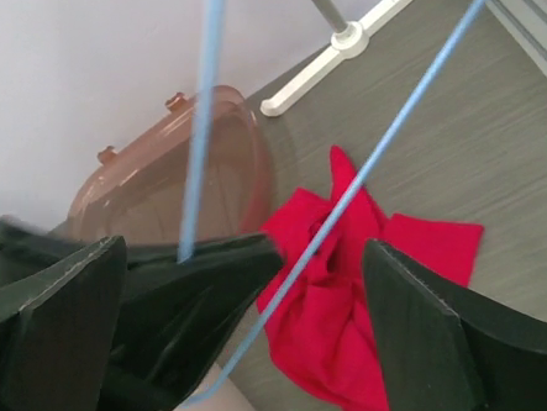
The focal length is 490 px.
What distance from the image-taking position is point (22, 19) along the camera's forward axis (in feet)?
2.29

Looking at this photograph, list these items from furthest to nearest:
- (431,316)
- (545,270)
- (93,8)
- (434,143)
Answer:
(93,8) > (434,143) > (545,270) > (431,316)

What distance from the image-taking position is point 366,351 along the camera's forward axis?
1.724 feet

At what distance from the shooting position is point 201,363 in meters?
0.22

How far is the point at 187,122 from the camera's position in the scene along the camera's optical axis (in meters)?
0.84

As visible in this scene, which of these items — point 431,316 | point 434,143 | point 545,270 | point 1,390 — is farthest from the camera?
point 434,143

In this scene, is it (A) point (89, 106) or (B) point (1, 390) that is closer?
(B) point (1, 390)

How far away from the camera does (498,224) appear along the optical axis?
1.868ft

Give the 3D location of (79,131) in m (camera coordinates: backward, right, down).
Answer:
(-0.895, -0.368, -0.141)

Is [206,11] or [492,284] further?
[206,11]

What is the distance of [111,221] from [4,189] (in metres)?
0.26

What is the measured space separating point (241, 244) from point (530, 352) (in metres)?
0.16

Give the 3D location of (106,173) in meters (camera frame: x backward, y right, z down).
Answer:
(-0.883, -0.310, -0.060)

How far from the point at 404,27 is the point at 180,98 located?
0.38m

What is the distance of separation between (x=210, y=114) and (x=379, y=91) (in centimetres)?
27.9

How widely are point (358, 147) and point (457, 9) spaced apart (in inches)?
10.08

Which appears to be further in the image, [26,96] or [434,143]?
[26,96]

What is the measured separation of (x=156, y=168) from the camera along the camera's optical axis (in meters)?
0.90

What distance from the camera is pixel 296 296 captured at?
0.60m

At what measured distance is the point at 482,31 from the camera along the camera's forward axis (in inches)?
26.99

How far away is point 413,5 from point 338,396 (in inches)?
23.63

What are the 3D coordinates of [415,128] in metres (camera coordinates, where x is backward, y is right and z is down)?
(-0.681, 0.197, -0.107)

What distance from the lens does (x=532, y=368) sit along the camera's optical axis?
6.3 centimetres
